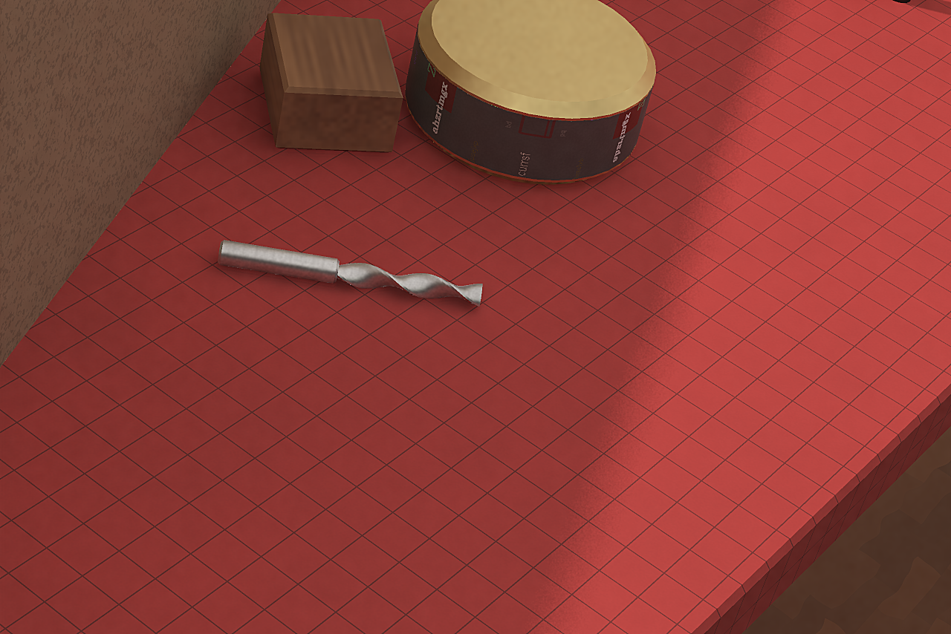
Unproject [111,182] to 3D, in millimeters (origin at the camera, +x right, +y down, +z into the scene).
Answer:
(-113, -42, 667)

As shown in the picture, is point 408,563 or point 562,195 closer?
point 408,563

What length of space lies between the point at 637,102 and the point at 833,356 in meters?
0.112

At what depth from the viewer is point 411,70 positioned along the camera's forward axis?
0.750m

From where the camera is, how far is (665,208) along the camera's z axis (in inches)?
29.30

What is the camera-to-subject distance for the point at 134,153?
681mm

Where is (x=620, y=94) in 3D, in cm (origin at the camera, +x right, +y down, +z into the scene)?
(4.9, -7.6, 73.0)

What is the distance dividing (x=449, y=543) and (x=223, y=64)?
0.747 ft

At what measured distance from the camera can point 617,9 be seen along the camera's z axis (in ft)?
2.760

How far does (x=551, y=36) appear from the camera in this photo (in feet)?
2.459

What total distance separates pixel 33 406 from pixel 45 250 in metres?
0.047

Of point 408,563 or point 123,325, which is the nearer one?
point 408,563

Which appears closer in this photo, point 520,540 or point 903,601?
point 520,540

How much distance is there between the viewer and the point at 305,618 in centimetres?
57.0

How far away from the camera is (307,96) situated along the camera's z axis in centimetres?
71.5

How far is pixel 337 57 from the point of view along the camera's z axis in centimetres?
73.1

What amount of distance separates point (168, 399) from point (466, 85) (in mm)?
165
